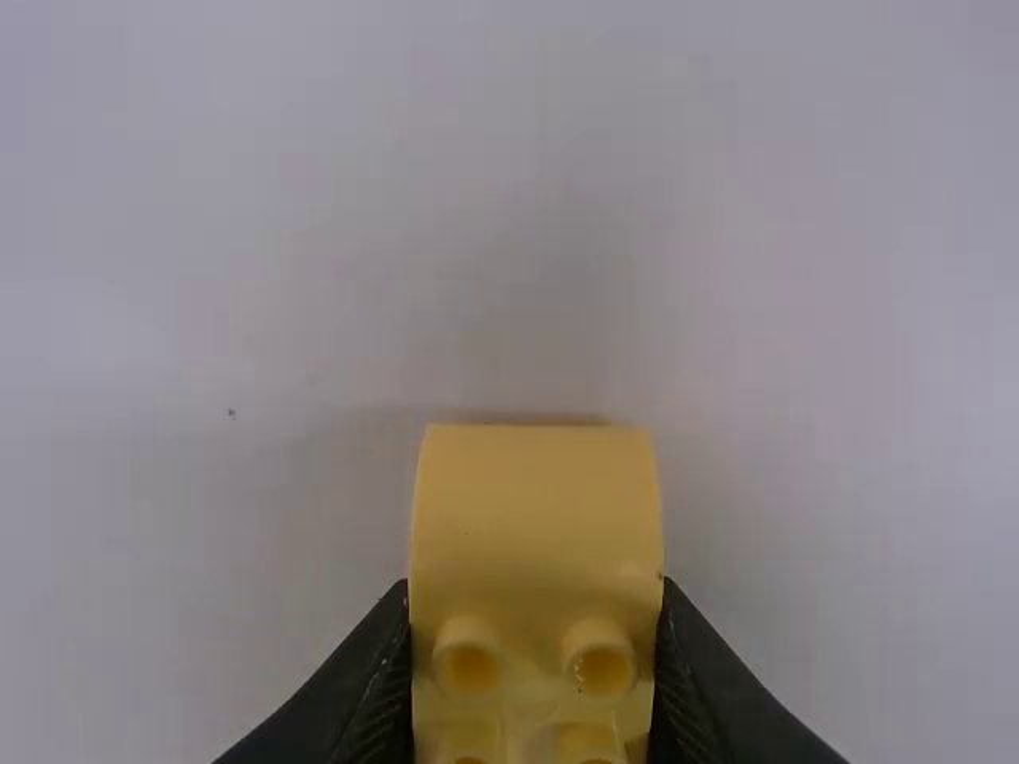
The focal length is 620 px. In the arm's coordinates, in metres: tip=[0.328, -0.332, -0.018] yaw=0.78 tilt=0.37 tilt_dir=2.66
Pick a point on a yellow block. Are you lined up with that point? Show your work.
Yellow block: pixel (537, 510)
Going straight down, the gripper lands at: (526, 613)
Gap right in the image ≈ 0.003 m
Gap up in the image ≈ 0.020 m
Image right, in the arm's axes = (cos(yaw), sin(yaw)) = (cos(0.78), sin(0.78)) = (0.711, 0.703)
Image up, in the arm's axes = (-sin(yaw), cos(yaw)) = (-0.703, 0.711)
Move = gap right · image right + gap up · image up = 0.003 · (0.711, 0.703) + 0.020 · (-0.703, 0.711) = (-0.012, 0.016) m
Goal = tip + move = (0.328, -0.332) + (-0.012, 0.016) = (0.316, -0.316) m
Length of the move = √((-0.012)² + 0.016²) = 0.02000 m
Lined up (within 0.02 m)? 0.02000 ≥ 0.02, so no
